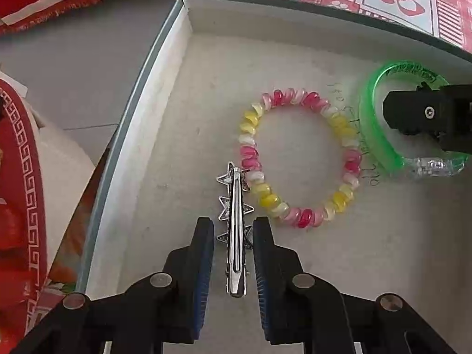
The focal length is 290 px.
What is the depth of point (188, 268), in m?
0.082
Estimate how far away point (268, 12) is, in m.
0.150
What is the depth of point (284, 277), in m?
0.079
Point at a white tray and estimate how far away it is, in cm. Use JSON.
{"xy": [435, 242], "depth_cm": 12.3}
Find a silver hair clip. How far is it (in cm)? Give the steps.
Pixel: (234, 208)
Edges: (234, 164), (236, 297)
Size in the image = √((236 − 234)² + (297 − 164)²) = 133 px
Real size ≈ 6.3 cm
Depth = focal length × real size / size in the image = 290 × 6.3 / 133 = 13.7 cm
